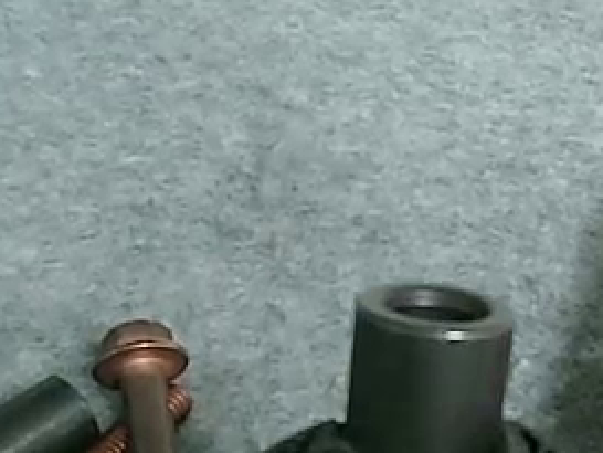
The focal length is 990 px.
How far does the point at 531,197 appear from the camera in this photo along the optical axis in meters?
0.300

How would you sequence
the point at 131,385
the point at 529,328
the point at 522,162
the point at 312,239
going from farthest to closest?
the point at 522,162 → the point at 312,239 → the point at 529,328 → the point at 131,385

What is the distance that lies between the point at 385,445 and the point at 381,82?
0.233m

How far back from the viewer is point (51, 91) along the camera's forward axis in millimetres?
325

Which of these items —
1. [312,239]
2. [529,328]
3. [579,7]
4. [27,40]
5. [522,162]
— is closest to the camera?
[529,328]

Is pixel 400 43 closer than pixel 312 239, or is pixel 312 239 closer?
pixel 312 239

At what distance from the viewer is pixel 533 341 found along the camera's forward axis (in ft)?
0.846

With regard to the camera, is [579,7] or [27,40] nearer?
[27,40]

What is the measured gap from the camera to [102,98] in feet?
1.064

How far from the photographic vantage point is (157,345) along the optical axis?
0.745 feet

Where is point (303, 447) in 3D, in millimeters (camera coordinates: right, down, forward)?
(0, 27, 121)

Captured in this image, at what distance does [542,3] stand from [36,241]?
0.214 m

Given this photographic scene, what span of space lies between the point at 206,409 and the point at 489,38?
0.626 ft

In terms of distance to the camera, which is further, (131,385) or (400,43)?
(400,43)

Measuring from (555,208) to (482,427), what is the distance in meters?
0.189

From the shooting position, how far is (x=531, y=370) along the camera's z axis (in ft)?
0.822

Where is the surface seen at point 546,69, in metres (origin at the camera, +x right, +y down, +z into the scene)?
(0.087, -0.057, 0.351)

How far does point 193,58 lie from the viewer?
342 mm

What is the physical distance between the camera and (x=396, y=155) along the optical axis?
31.1 centimetres

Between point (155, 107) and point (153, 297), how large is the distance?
80 millimetres

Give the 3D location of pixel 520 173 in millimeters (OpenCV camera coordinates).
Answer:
(68, -17, 308)

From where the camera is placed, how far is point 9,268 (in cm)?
27.0
